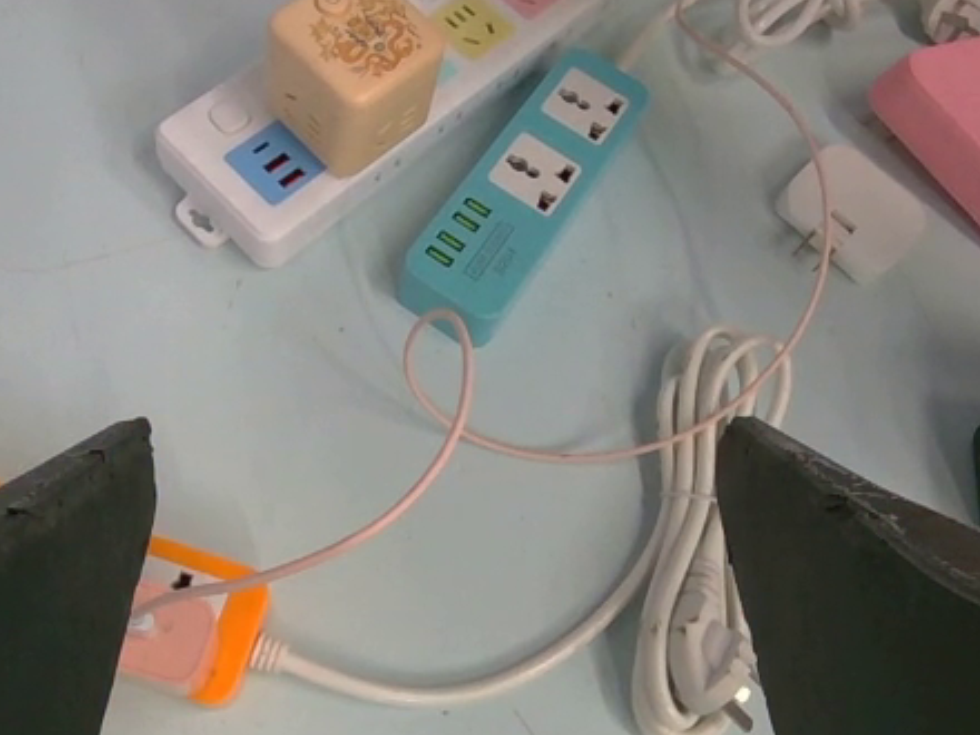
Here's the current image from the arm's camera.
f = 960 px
Question: With the teal USB adapter as the goal, is the required motion of the white plug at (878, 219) to the left or to the right in the image?
Answer: Left

Question: Can you tell me if the teal USB adapter is too wide for a gripper that opens to 2.1cm? Write 1 for yes and 0 for no.
Answer: 1

